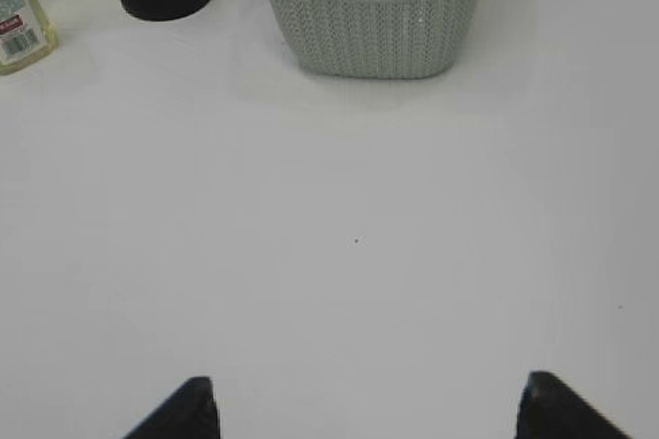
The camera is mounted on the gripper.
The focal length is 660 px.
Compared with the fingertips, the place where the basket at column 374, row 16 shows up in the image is higher.
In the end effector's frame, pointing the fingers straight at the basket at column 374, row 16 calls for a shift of 1.4 cm right and 3.5 cm up.
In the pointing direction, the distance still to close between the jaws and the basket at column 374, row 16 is 35.2 cm.
